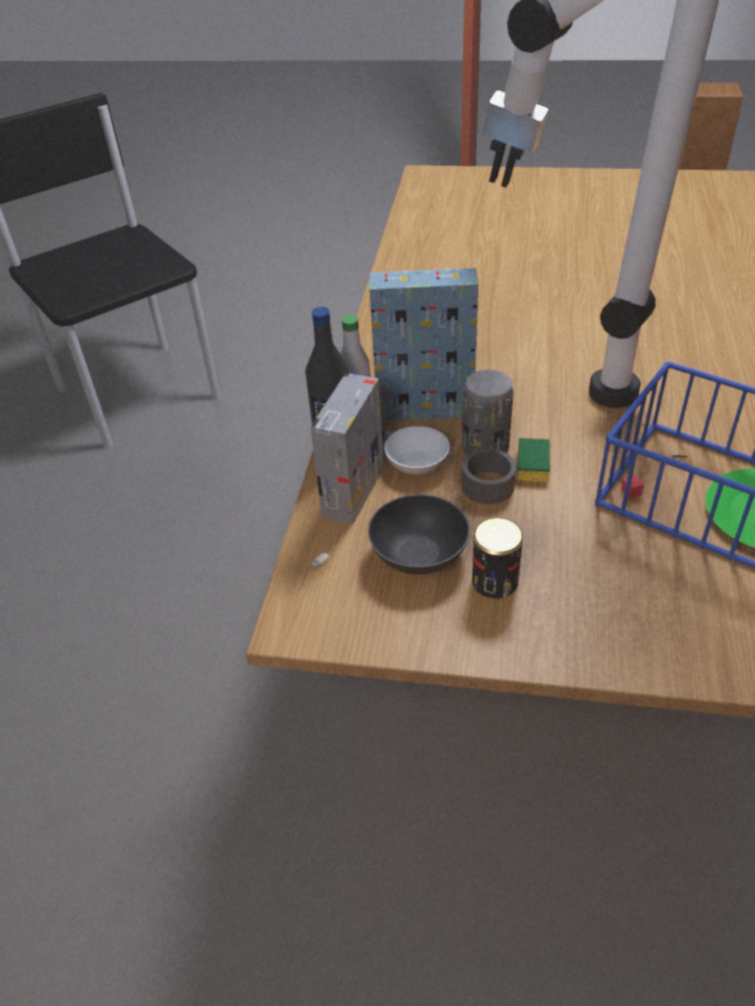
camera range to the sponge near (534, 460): 1.5 m
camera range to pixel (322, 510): 1.5 m
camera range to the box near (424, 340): 1.5 m
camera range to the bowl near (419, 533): 1.4 m
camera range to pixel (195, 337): 3.1 m
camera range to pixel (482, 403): 1.5 m
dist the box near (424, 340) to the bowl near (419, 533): 0.4 m
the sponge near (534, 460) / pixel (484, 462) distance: 0.1 m
